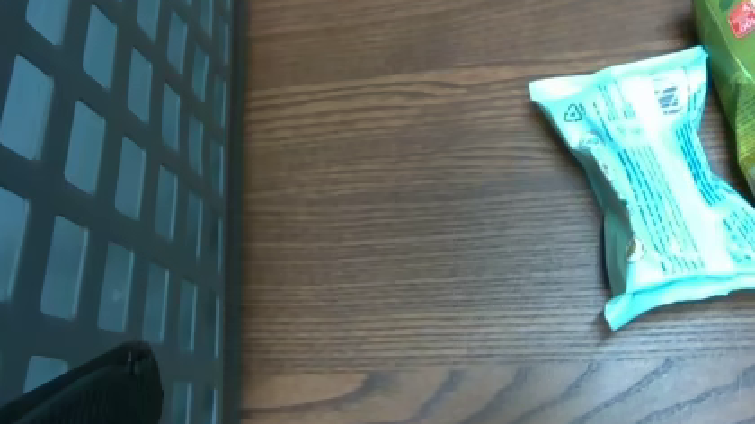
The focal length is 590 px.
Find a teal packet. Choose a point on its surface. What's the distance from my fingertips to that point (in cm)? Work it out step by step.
Where the fingertips would meet: pixel (449, 375), depth: about 9.5 cm
Teal packet: pixel (694, 248), depth: about 23.7 cm
Forward = object depth - fingertip depth = 23.7 - 9.5 = 14.2 cm
Right of the fingertips: about 9.8 cm
Down from the fingertips: about -0.1 cm
Straight-line distance = sqrt(forward^2 + right^2 + down^2) = sqrt(14.2^2 + 9.8^2 + (-0.1)^2) = 17.3 cm
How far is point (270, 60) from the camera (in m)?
0.357
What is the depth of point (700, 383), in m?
0.250
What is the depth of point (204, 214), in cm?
24.9
